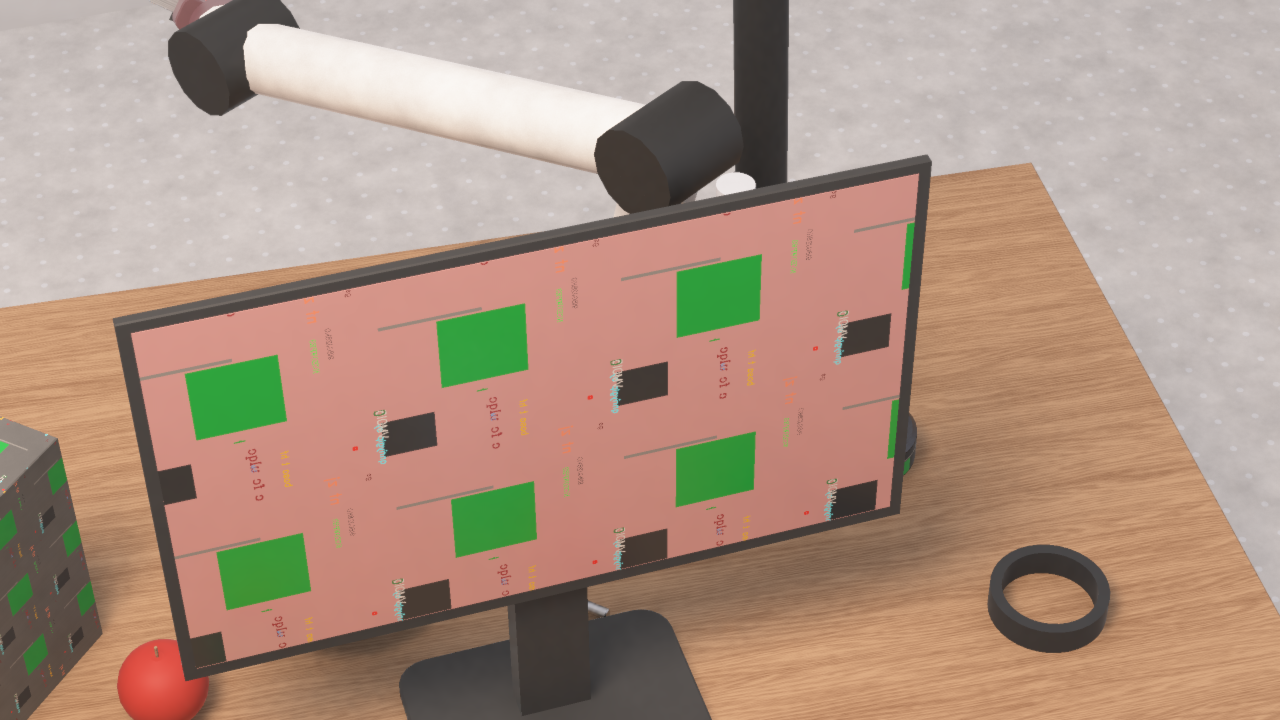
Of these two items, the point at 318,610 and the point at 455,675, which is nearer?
the point at 318,610

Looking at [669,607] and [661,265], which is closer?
[661,265]

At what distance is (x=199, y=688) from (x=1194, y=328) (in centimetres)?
196.9

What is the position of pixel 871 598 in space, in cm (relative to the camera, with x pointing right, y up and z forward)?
(18.5, -19.1, 196.9)

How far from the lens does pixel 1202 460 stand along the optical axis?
128.15 inches

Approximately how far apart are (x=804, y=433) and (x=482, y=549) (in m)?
0.24

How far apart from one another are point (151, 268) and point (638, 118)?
180.3 cm

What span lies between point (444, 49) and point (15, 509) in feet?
7.46

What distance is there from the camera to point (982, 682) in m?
1.90

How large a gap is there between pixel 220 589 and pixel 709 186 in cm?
210.7

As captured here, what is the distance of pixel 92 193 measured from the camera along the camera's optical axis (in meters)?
3.69

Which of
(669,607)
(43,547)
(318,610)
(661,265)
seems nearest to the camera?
(661,265)

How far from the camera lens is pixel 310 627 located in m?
1.72

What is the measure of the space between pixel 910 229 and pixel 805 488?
9.24 inches

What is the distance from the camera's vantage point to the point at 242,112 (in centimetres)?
384.4

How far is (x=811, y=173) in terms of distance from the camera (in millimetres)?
3719

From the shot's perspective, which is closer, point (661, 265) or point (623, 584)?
point (661, 265)

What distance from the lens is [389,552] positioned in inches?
66.74

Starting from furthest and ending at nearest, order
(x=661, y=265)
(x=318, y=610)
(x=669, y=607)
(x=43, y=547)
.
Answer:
1. (x=669, y=607)
2. (x=43, y=547)
3. (x=318, y=610)
4. (x=661, y=265)

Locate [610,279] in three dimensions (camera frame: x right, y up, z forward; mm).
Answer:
(-19, 52, 1593)

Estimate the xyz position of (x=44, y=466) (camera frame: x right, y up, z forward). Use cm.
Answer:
(-43.5, -7.8, 179.7)

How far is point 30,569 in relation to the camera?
1.82m

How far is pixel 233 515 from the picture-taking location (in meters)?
1.63
